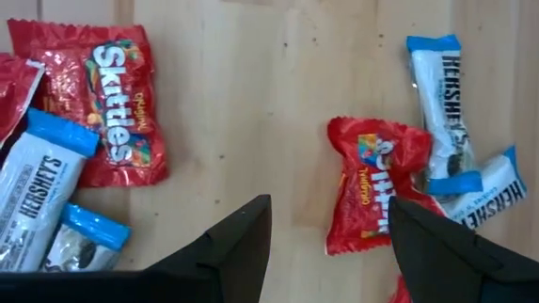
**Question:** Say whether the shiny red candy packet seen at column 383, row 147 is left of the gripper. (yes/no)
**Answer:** No.

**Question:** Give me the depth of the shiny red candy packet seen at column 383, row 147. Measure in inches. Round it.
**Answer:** 6

